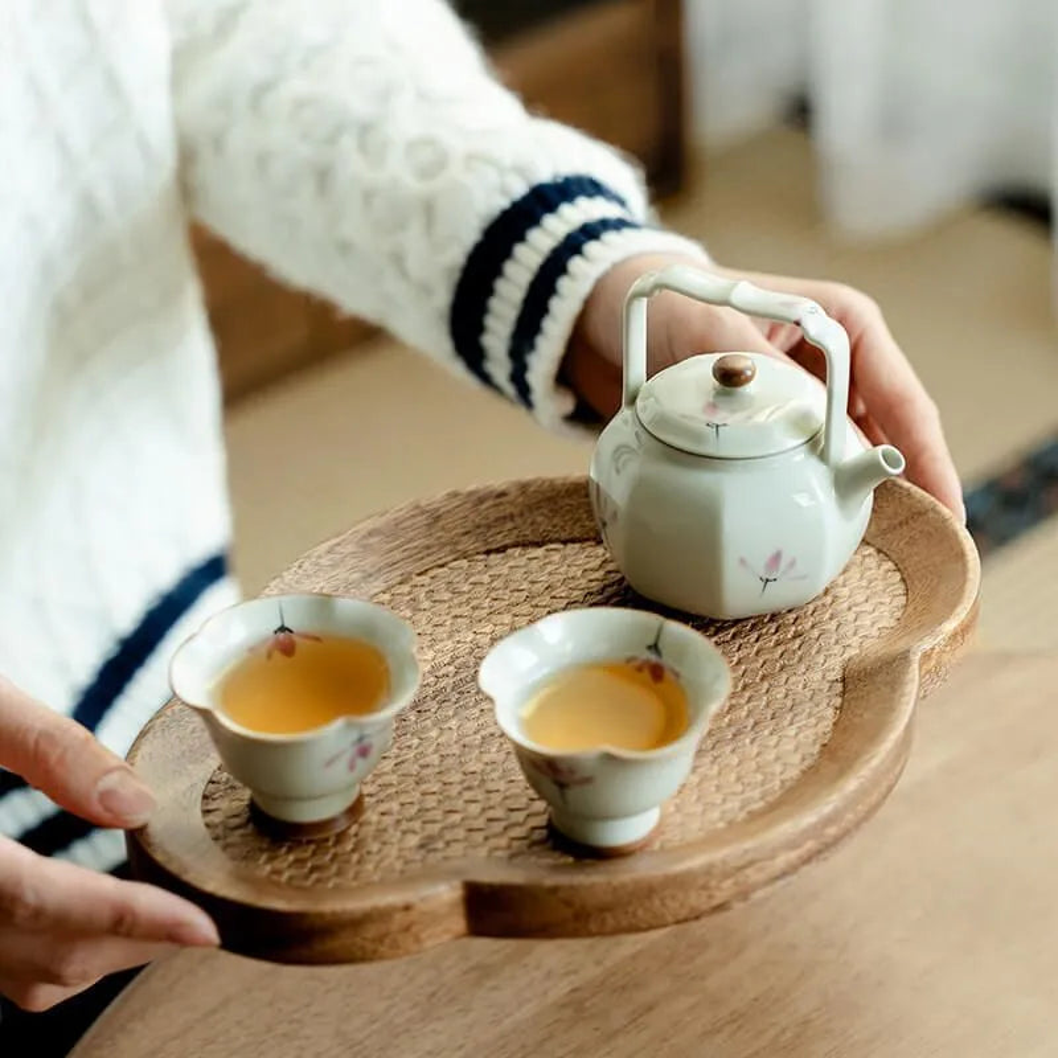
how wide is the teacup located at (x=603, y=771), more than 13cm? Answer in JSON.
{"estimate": false}
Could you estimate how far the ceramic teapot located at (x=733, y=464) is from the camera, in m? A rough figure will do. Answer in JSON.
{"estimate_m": 0.84}
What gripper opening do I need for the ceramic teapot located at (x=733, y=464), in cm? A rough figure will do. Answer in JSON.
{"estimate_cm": 11}
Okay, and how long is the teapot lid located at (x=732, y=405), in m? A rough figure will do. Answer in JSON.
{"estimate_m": 0.06}
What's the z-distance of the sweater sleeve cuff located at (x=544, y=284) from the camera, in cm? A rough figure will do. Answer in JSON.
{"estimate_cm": 97}
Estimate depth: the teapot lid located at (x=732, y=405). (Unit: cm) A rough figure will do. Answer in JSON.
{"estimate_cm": 84}
